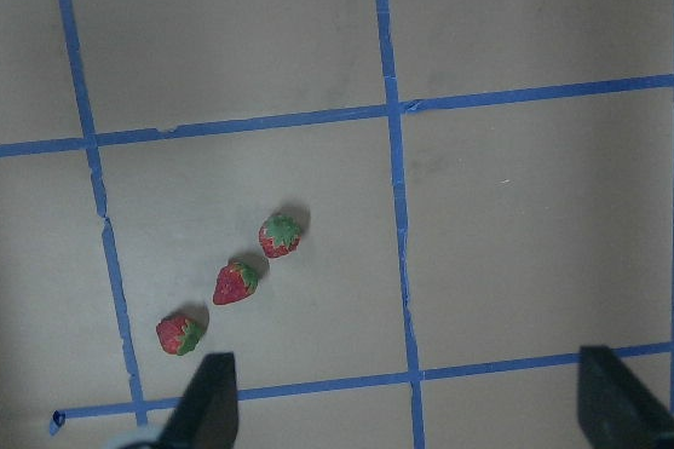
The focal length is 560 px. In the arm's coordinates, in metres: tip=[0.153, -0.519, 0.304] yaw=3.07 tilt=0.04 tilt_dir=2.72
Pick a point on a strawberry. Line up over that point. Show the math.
Strawberry: at (280, 231)
Going straight down, the gripper lands at: (364, 187)
Offset right in the picture ~ -0.069 m
Offset up in the picture ~ -0.031 m
Picture right, in the arm's axes = (cos(yaw), sin(yaw)) = (cos(3.07), sin(3.07)) = (-0.997, 0.072)
Picture up, in the arm's axes = (-sin(yaw), cos(yaw)) = (-0.072, -0.997)
Move = offset right * picture right + offset up * picture up = -0.069 * (-0.997, 0.072) + (-0.031) * (-0.072, -0.997) = (0.071, 0.026) m
New position = tip + move = (0.153, -0.519) + (0.071, 0.026) = (0.224, -0.493) m
Length of the move = sqrt(0.071**2 + 0.026**2) = 0.076 m
Already lined up (within 0.02 m)? 0.076 >= 0.02, so no
